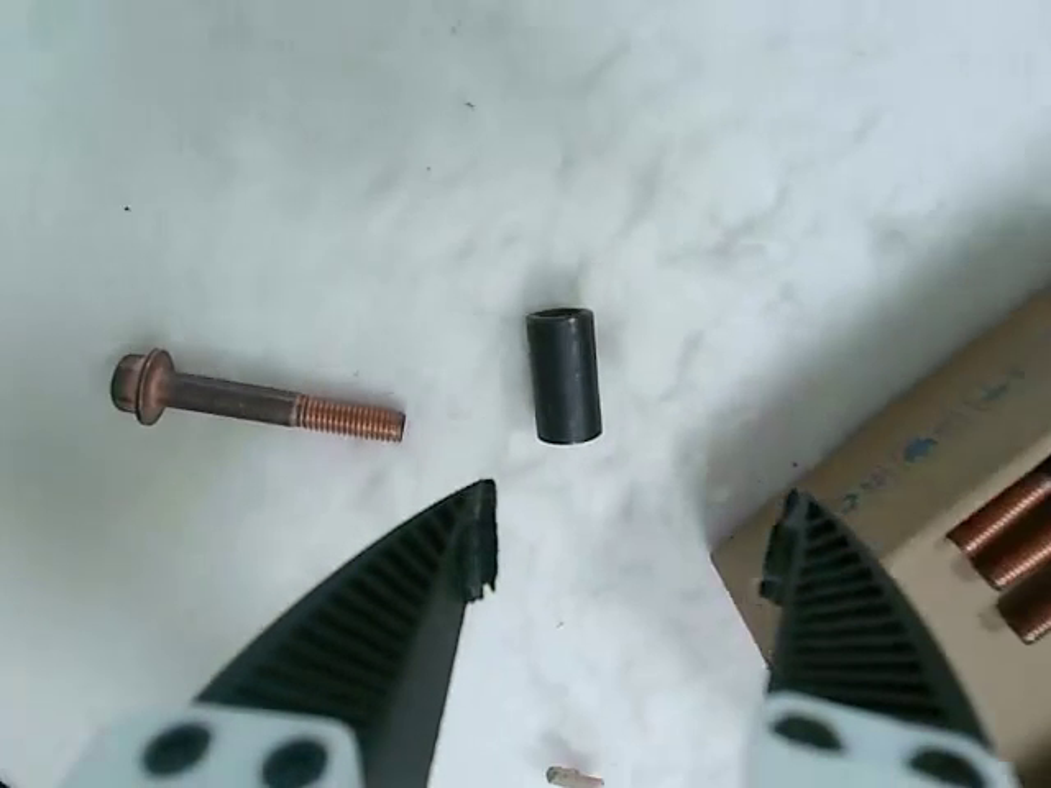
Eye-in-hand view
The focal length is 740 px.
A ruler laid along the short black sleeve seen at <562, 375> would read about 4 cm.
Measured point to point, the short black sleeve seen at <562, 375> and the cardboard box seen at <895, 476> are 9 cm apart.
